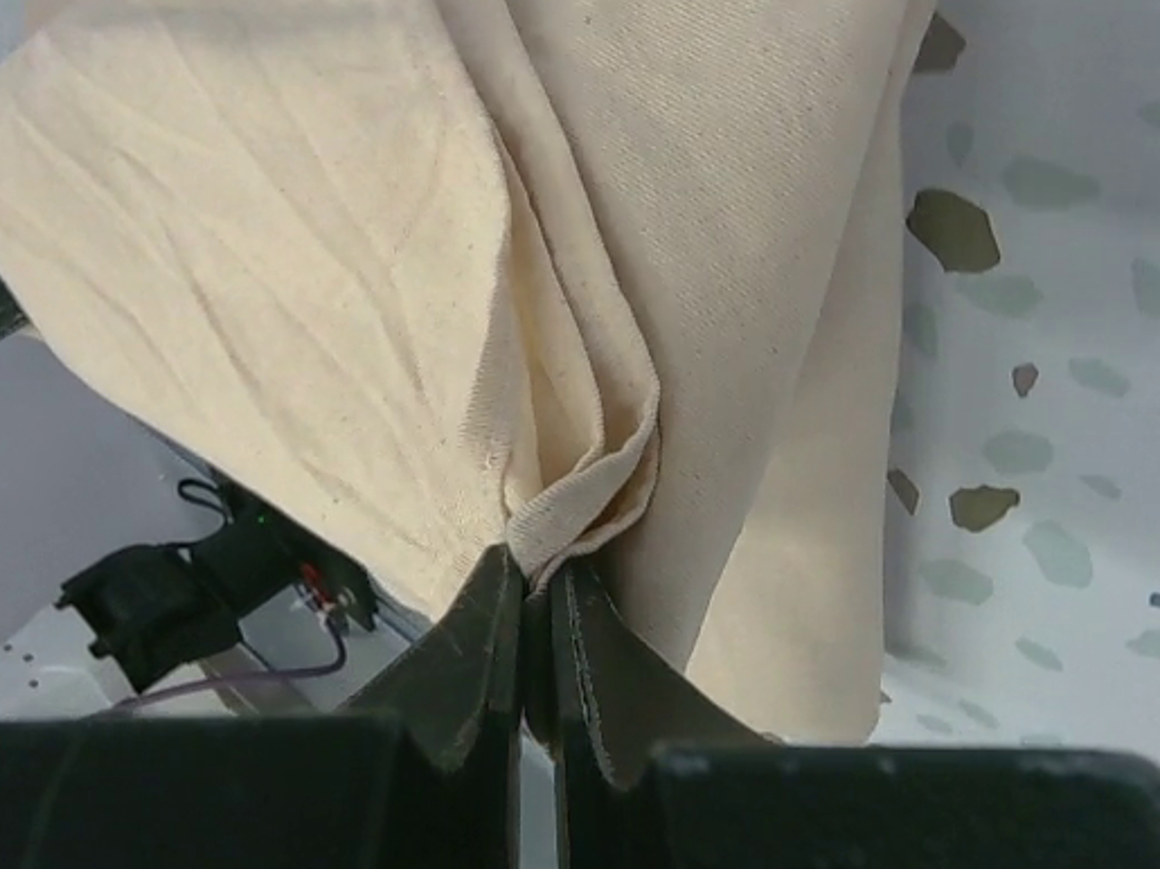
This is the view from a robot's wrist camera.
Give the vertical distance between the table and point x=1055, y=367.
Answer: Its height is 0.0 centimeters.
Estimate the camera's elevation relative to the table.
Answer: The camera is at 17.3 centimeters.
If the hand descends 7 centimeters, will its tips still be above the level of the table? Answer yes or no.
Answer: yes
